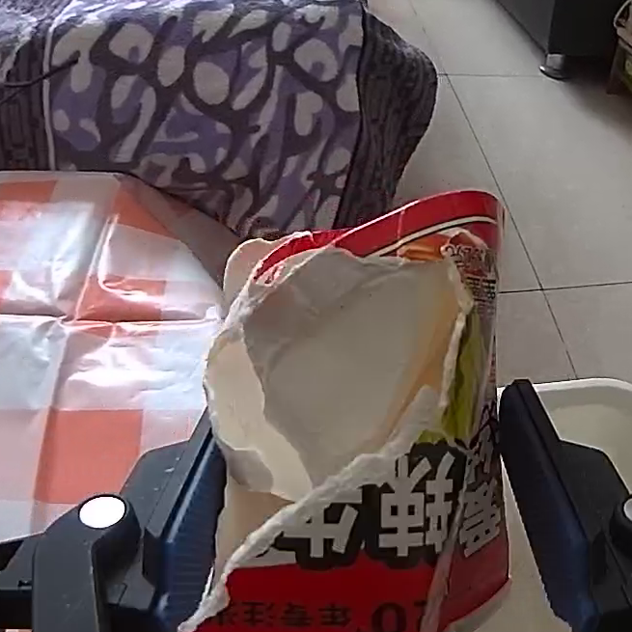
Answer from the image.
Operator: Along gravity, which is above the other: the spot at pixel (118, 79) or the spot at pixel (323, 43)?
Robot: The spot at pixel (323, 43)
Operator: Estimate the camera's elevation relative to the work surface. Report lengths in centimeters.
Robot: 26.5 cm
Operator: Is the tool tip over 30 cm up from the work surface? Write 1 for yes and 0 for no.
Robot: 0
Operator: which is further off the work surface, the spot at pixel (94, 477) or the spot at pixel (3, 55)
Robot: The spot at pixel (3, 55)
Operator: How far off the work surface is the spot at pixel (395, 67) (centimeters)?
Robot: 4.3 cm
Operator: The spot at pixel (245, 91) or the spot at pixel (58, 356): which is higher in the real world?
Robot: The spot at pixel (245, 91)
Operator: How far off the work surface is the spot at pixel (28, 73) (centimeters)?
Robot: 6.3 cm
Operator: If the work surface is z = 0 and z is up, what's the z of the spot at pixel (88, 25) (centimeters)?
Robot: 9.3 cm
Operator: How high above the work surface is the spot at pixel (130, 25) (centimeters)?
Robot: 9.2 cm
